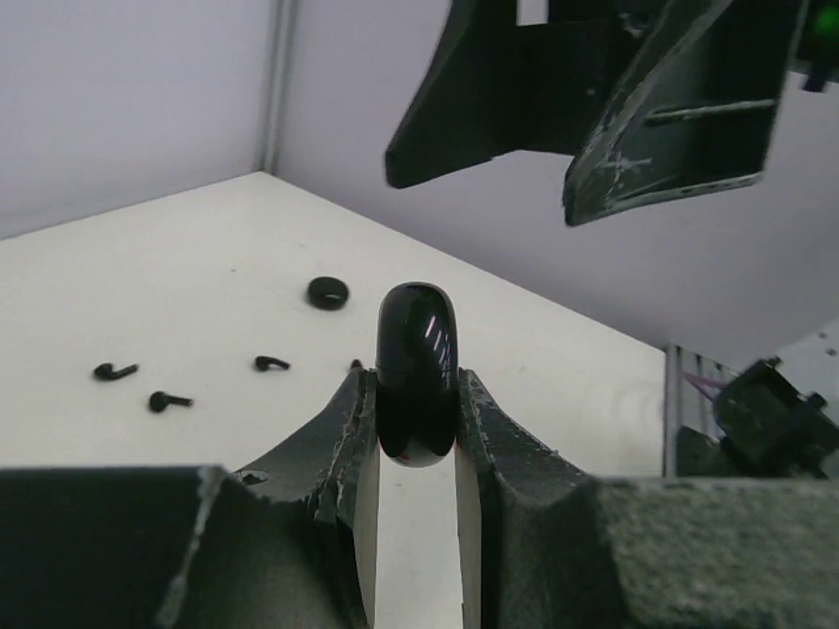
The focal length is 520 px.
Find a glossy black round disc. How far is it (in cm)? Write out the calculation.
Pixel: (328, 294)
Edges: (307, 293), (348, 293)
Span in the image = 348 - 307 = 41 px
Physical span ≈ 4.6 cm
Depth = focal length × physical span / span in the image = 520 × 4.6 / 41 = 58.3 cm
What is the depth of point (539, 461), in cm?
8.1
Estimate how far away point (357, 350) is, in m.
0.537
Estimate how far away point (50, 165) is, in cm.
56.7
